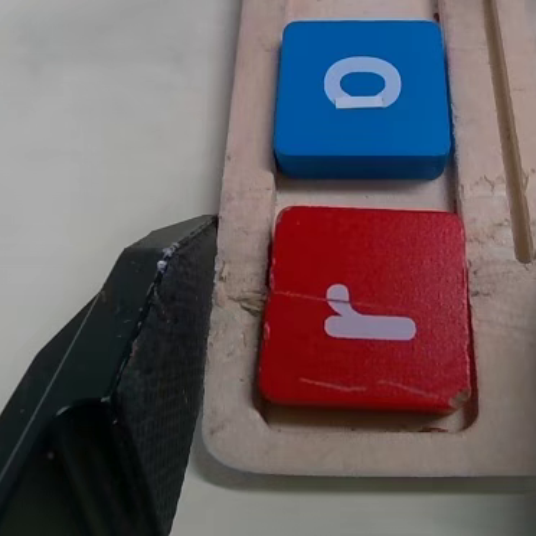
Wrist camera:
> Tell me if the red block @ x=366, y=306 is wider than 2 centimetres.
yes
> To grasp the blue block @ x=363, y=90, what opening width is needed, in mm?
31 millimetres
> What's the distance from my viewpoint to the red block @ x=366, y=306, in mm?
88 millimetres
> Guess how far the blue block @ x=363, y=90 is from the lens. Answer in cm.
10.5 centimetres
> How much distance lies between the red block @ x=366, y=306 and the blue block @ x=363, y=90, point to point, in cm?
4.0 centimetres
